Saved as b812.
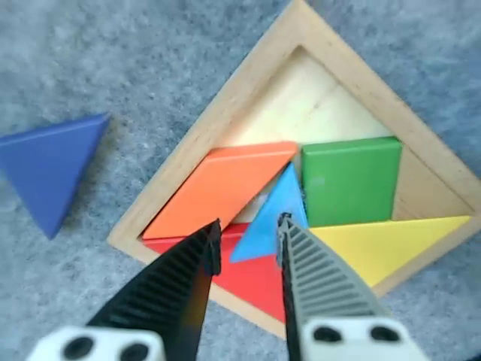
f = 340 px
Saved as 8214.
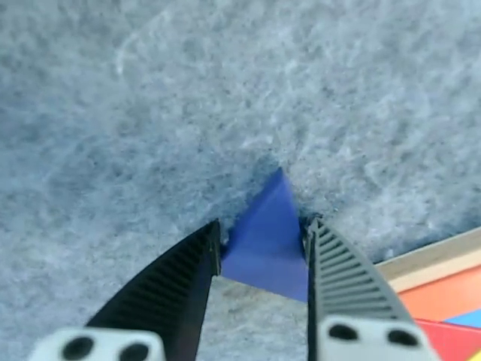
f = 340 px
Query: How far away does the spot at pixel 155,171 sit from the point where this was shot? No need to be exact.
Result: Somewhere near 0.11 m.
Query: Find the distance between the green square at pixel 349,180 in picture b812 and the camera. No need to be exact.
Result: 0.13 m from the camera.
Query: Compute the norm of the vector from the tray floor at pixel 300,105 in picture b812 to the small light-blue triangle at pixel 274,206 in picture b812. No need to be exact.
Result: About 0.04 m apart.
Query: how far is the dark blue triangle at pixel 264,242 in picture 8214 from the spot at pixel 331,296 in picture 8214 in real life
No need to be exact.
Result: roughly 0.03 m
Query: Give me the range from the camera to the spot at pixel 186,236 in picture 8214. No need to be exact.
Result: Estimated at 0.11 m.
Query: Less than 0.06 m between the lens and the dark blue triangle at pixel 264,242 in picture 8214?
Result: Nope
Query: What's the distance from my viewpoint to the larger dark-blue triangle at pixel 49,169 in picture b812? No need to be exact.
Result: Somewhere near 0.13 m.
